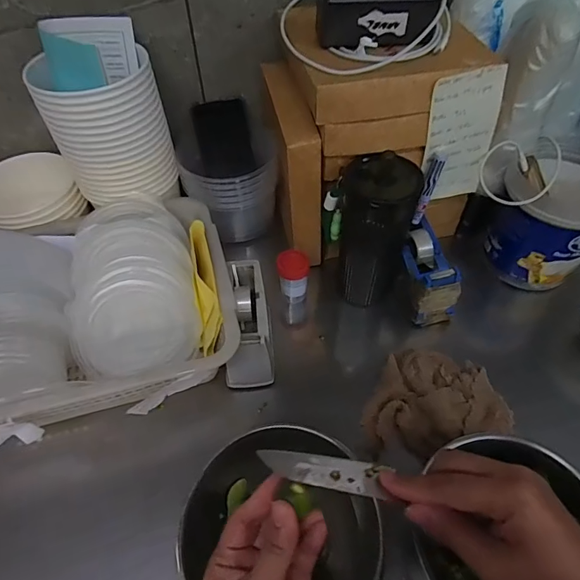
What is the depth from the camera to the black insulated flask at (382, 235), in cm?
53.4
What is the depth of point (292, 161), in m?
0.56
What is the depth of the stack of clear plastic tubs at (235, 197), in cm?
66.1
